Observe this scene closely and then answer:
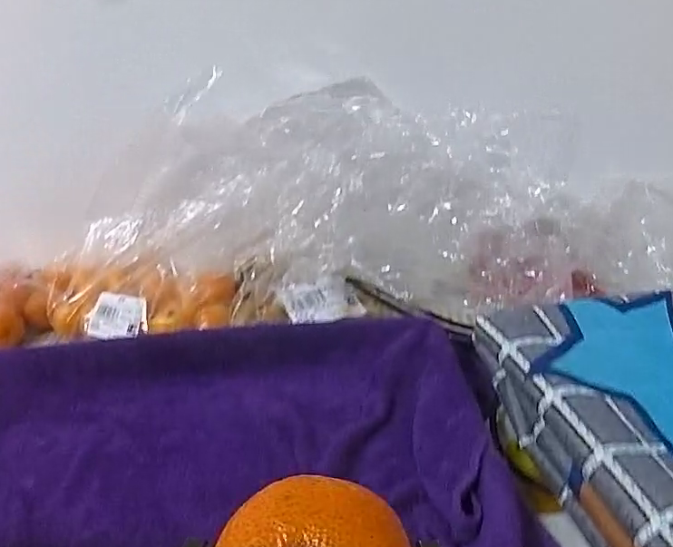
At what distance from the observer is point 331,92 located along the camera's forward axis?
451mm

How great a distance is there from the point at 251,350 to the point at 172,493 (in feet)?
0.372

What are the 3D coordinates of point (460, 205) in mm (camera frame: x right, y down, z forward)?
(99, -58, 445)

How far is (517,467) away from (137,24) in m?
0.445

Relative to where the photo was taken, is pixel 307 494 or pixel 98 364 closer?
pixel 307 494

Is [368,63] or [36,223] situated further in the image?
[36,223]

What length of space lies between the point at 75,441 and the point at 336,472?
0.554 feet

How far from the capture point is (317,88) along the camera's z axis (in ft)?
1.485

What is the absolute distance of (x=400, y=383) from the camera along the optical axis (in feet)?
1.077

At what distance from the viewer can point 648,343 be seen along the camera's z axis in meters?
0.317

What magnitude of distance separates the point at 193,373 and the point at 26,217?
0.280 metres

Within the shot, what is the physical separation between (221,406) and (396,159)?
240 millimetres

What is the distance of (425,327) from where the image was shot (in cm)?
34.9

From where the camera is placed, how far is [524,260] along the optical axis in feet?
1.368

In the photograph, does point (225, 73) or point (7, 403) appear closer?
point (7, 403)

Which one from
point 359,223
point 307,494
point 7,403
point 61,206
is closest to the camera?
point 307,494

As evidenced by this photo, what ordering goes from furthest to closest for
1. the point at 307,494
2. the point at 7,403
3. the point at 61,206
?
1. the point at 61,206
2. the point at 7,403
3. the point at 307,494

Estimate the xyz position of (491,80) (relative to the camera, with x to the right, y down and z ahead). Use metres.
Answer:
(0.129, -0.169, 0.444)

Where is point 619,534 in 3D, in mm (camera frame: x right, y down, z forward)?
(127, 106, 203)

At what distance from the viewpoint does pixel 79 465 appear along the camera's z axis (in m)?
0.291

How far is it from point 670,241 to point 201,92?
416 millimetres

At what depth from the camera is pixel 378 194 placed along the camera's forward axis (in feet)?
1.455

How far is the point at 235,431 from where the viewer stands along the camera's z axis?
315 millimetres
